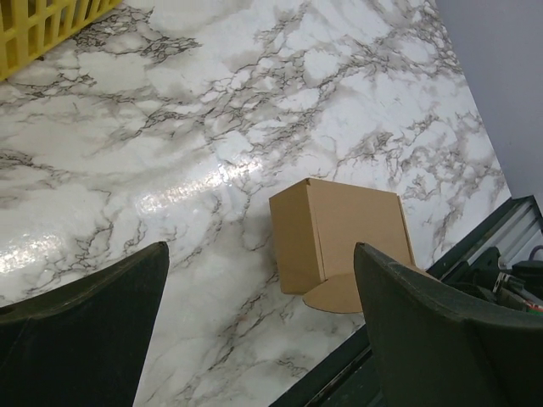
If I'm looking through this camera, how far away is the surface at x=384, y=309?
10.9cm
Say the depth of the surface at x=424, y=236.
50.4cm
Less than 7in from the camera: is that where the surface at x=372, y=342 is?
Yes
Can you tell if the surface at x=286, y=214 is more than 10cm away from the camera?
Yes
